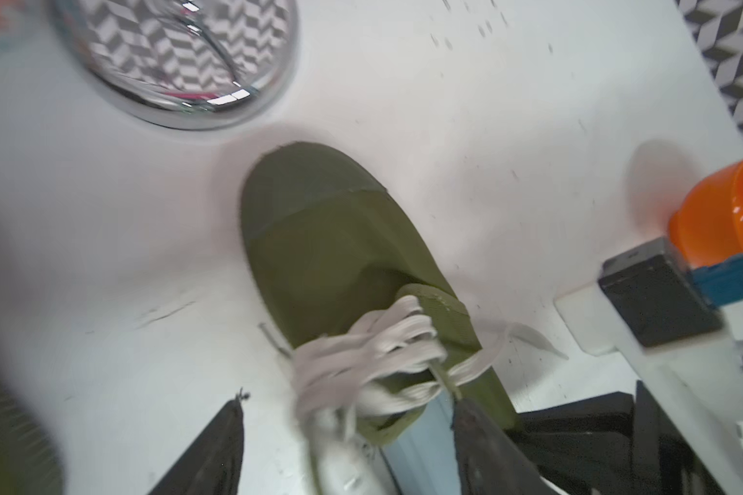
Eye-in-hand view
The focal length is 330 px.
(1) Which one, up or down in the camera frame, makes the tool point straight at the pale-blue insole at (418, 437)? Tell me briefly.
Solution: Looks like down.
(2) What's the approach-axis offset to the pale-blue insole at (418, 437) from the fingertips? Tell me briefly.
Solution: 2.4 inches from the fingertips.
(3) To get my fingers lined up with the pale-blue insole at (418, 437), which way and how far do I move sideways? Tell me briefly.
Solution: That's 2.3 inches to the right.
(4) The olive sneaker at (333, 239): nearer than 2.1 inches to the end effector's fingertips? Answer yes or no.
Solution: No.
